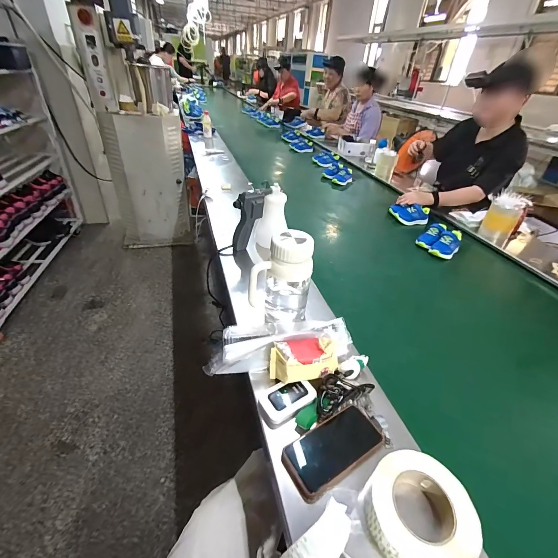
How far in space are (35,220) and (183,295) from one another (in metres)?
0.91

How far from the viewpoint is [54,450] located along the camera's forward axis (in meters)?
1.05

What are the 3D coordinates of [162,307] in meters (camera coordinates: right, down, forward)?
(-0.664, 0.161, 1.705)

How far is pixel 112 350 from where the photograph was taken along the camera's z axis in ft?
4.69

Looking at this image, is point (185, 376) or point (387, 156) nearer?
point (185, 376)

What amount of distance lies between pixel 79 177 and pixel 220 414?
2.07 meters

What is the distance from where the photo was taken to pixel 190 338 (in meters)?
1.50

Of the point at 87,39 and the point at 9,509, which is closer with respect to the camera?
the point at 9,509

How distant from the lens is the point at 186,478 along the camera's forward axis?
102.6cm

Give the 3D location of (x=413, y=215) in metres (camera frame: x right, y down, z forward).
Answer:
(0.574, -0.271, 1.267)

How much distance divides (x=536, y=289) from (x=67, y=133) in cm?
273.0

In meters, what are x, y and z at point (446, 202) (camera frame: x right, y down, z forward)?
(0.765, -0.348, 1.359)

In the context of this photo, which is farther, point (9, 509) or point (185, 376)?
point (185, 376)

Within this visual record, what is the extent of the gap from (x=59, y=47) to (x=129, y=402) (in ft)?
7.24

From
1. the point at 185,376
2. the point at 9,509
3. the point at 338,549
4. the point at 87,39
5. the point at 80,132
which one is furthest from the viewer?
the point at 80,132

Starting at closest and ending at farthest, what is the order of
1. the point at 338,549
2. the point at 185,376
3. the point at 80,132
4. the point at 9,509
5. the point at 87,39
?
the point at 338,549 < the point at 9,509 < the point at 185,376 < the point at 87,39 < the point at 80,132

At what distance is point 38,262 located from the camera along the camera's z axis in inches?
68.35

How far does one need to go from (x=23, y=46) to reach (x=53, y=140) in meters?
0.51

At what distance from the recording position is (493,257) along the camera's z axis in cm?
113.5

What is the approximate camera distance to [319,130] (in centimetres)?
253.8

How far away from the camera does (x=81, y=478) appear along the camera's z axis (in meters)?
0.99

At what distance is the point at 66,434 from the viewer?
109.6cm

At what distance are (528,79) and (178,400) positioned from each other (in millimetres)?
1955
